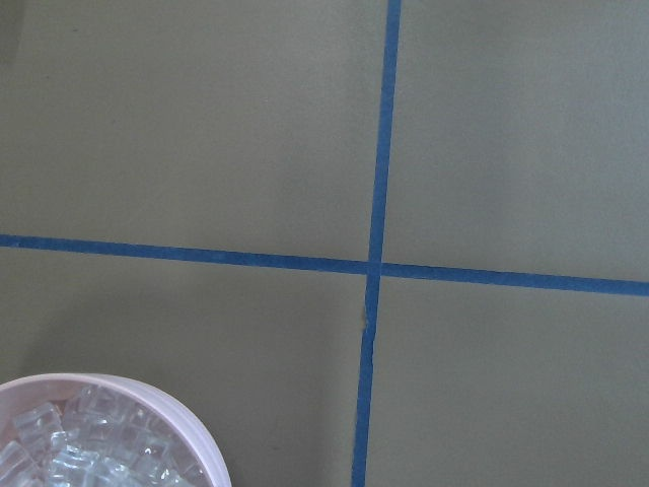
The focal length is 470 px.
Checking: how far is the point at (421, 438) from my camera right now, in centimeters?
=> 34.2 centimeters
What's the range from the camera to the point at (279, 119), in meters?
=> 0.369 meters
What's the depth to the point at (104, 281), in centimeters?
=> 37.2 centimeters
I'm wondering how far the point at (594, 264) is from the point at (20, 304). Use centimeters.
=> 44.4 centimeters
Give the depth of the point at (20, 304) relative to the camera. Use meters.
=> 0.377 meters
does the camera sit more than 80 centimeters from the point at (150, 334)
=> No
